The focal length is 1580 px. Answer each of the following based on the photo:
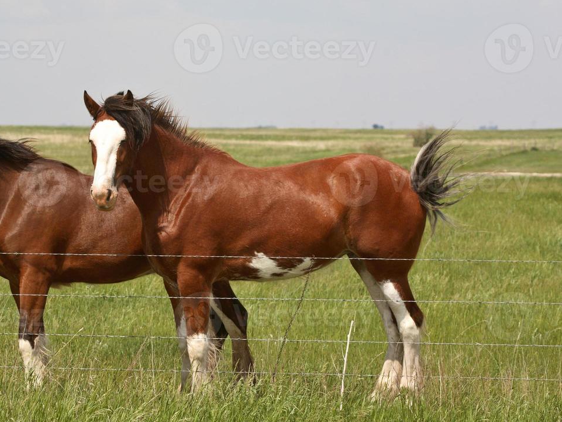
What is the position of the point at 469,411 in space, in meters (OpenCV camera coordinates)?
(1.20, 1.27, 10.08)

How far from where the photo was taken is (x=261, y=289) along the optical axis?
67.4 ft

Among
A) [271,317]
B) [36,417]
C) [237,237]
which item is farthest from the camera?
[271,317]

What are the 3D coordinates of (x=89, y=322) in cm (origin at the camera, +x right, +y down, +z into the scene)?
(-200, 117, 1651)

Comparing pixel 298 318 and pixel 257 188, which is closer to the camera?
pixel 257 188

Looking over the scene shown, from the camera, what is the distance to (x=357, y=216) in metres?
12.0

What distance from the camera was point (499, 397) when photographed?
1088 centimetres

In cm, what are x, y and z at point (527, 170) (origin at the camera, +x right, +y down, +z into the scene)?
(1054, -173, 6774)

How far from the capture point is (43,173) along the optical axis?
13340 millimetres

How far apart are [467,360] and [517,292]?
7195 mm

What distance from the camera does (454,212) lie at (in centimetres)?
3656

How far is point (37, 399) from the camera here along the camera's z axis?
32.7 ft

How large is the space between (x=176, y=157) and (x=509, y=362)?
391 cm

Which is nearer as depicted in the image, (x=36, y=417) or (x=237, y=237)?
(x=36, y=417)

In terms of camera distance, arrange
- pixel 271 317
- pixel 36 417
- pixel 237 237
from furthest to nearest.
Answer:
pixel 271 317
pixel 237 237
pixel 36 417

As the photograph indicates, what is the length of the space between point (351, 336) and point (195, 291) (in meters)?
4.59

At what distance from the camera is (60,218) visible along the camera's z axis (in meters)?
13.0

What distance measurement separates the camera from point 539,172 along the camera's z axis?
6549cm

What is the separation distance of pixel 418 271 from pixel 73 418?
529 inches

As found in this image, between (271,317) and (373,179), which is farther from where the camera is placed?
(271,317)

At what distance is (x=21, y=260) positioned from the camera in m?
12.5

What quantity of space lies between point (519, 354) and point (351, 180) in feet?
11.5

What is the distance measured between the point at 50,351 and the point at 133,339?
3.19 meters
